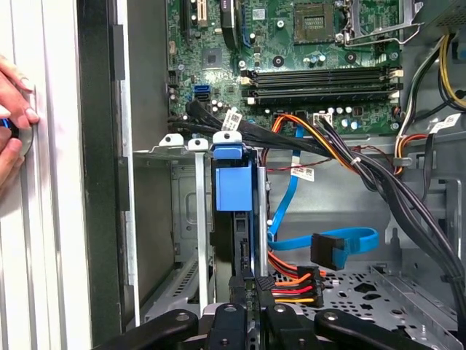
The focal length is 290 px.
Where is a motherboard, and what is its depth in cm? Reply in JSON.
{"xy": [266, 58], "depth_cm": 30.9}
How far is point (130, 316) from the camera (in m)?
0.174
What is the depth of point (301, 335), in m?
0.090
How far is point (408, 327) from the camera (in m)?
0.207
